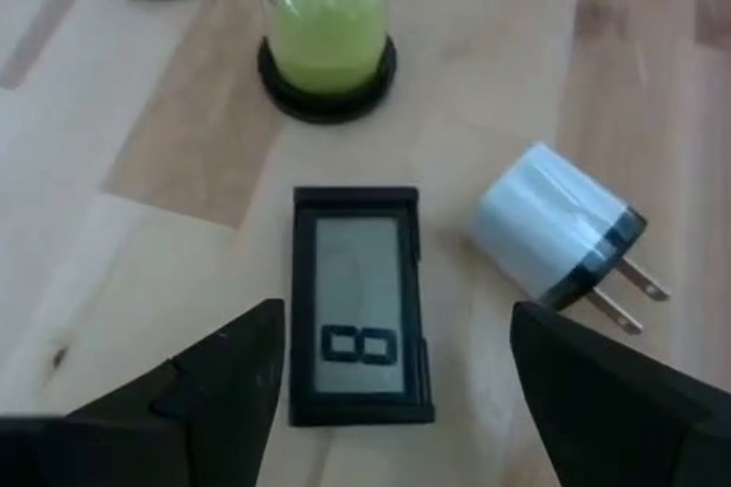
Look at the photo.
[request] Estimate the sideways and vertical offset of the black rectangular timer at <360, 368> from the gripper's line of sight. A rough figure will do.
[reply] left: 9 millimetres, then down: 17 millimetres
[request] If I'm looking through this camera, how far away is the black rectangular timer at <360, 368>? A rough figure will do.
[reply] 121 millimetres
